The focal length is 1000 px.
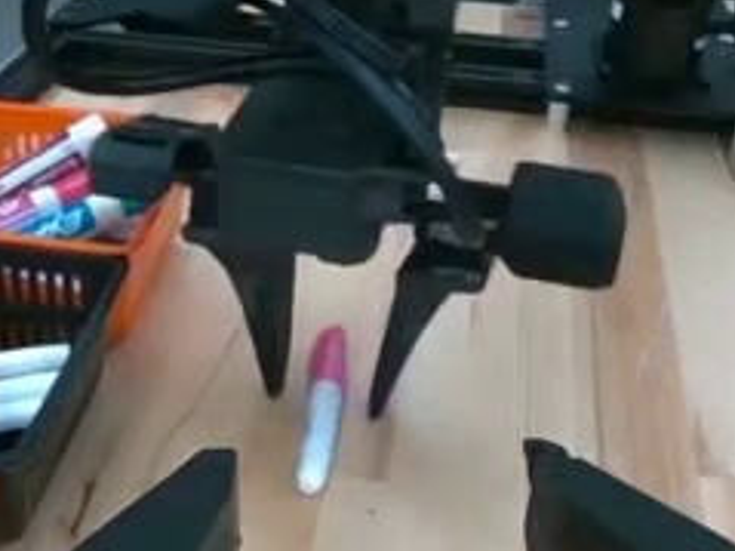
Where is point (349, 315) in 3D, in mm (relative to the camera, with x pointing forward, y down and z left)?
(437, 18, 9)

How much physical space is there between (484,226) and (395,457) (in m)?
0.098

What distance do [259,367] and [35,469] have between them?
93mm

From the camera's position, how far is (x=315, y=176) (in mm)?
287

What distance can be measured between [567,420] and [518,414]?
0.062 feet

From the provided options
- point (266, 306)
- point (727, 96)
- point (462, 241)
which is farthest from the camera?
point (727, 96)

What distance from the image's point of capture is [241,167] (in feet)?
0.945

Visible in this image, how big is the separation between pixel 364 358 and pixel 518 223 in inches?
4.62

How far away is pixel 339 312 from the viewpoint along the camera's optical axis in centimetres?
43.7

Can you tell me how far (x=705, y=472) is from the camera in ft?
1.216

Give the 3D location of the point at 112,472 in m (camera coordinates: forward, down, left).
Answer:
(0.351, 0.071, 0.092)

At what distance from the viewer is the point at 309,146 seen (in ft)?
0.973

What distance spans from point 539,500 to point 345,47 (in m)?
0.220

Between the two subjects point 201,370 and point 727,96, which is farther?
point 727,96

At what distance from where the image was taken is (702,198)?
540mm

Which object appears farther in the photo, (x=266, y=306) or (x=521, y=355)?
(x=521, y=355)

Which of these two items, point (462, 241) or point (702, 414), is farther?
point (702, 414)

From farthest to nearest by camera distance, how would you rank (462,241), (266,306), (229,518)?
(266,306)
(462,241)
(229,518)

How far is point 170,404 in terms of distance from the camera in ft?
1.255

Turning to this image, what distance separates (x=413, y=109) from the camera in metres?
0.303

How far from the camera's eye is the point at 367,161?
0.959ft

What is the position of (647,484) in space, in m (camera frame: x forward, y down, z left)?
(0.363, 0.076, -0.100)

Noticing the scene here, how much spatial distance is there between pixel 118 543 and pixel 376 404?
0.973 feet
